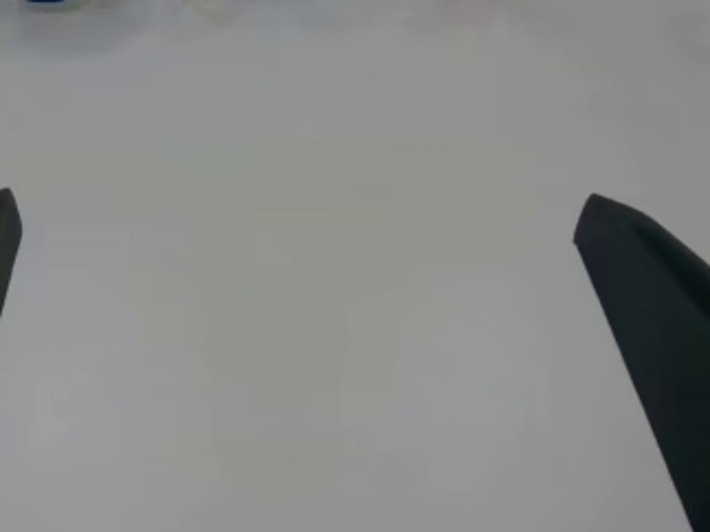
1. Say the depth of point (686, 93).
18 in
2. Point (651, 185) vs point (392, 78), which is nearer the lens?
Point (651, 185)
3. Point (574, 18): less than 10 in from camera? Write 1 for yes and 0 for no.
0
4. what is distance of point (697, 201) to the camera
15 in
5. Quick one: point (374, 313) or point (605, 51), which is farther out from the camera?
Point (605, 51)
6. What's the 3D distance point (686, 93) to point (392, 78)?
7 in
